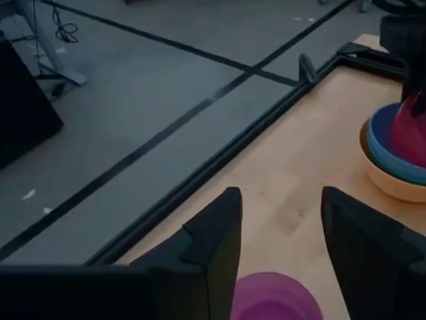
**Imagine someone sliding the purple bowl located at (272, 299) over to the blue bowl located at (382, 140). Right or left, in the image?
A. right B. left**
A

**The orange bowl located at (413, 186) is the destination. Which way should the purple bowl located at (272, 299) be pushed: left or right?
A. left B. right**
B

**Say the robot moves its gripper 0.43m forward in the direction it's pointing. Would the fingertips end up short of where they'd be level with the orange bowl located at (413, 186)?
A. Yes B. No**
B

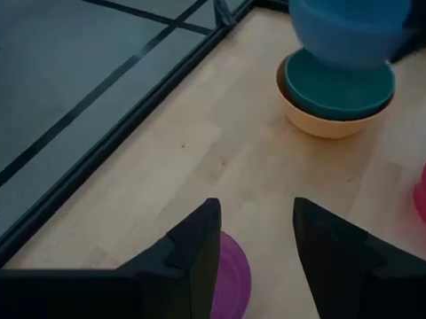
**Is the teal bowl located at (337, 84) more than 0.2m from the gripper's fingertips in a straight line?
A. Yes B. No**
A

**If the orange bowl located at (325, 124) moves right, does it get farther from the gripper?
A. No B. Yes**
B

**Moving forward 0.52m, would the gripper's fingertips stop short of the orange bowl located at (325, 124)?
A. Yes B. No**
B

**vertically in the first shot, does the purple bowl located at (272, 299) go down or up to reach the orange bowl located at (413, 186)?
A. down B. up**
B

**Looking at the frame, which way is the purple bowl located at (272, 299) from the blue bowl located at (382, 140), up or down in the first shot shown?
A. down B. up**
A

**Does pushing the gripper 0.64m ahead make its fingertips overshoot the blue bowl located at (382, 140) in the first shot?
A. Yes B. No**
A

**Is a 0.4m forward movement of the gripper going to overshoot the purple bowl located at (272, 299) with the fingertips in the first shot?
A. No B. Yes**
B

